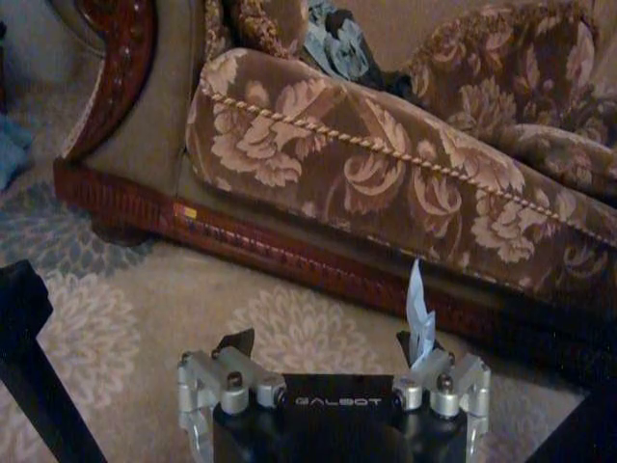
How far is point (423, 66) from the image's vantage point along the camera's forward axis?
1.232m

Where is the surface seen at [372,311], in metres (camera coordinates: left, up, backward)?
(-0.195, -0.186, -1.035)

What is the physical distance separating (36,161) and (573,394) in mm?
1865

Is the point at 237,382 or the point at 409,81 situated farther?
the point at 409,81

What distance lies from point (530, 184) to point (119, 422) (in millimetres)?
985

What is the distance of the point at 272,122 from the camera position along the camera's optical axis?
0.642 metres

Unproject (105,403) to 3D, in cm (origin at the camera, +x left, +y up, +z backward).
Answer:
(38.8, -23.5, -58.1)

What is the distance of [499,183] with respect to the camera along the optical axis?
743 millimetres

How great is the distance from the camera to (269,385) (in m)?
0.134

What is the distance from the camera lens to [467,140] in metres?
0.804

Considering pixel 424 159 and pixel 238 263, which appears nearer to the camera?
pixel 424 159

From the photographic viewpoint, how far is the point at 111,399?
1.934 feet

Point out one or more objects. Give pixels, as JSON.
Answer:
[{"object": "small pale scrap", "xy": [421, 313]}]

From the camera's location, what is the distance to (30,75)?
1183 millimetres

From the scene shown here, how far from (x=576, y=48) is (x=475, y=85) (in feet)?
1.530

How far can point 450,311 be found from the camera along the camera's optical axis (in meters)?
0.952

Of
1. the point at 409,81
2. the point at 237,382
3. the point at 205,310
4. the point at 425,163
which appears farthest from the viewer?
the point at 409,81

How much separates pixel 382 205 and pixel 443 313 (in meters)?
0.408
